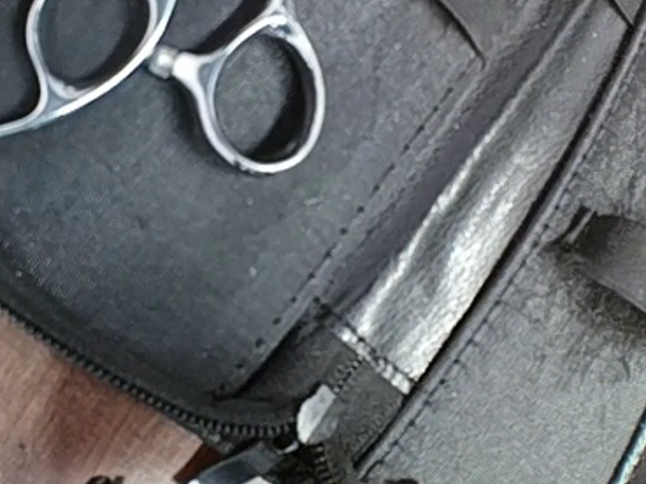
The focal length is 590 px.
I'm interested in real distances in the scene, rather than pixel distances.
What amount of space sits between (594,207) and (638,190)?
15 mm

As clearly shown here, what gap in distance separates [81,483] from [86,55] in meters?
0.083

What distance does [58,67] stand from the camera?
90 mm

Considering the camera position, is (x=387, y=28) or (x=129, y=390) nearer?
(x=129, y=390)

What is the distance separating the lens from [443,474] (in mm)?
119

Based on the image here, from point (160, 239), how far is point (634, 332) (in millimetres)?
109

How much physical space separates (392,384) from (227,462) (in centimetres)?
3.7

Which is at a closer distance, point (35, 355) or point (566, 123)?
point (35, 355)

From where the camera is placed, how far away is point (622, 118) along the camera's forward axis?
136 millimetres

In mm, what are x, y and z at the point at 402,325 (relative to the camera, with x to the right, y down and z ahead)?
(16, 17, 120)

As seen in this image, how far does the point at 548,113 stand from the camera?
0.132 meters

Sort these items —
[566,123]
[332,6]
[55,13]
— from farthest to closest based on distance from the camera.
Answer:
1. [566,123]
2. [332,6]
3. [55,13]

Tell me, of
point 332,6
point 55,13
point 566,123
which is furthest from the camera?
point 566,123

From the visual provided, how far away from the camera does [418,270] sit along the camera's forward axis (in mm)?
120

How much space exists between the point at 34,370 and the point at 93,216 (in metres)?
0.033

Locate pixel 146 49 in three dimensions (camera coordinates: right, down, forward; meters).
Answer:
(-0.029, -0.032, 0.091)

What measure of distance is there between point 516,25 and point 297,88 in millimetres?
59

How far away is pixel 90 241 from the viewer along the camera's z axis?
3.81 inches

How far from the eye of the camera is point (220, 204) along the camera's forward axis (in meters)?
0.105

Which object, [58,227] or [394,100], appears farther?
[394,100]

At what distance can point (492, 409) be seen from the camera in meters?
0.122

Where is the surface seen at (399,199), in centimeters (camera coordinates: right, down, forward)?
(1.6, -0.9, 12.0)

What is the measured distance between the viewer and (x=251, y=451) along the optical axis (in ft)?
0.365
